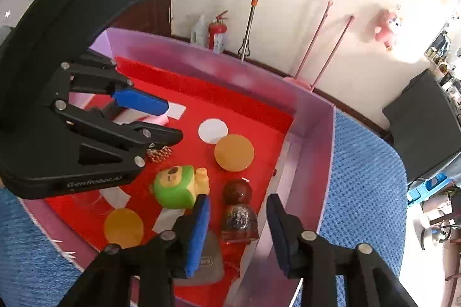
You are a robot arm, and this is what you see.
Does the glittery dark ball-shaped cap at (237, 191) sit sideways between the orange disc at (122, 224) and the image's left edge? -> no
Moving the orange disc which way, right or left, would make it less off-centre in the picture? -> right
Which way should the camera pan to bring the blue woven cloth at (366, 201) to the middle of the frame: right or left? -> right
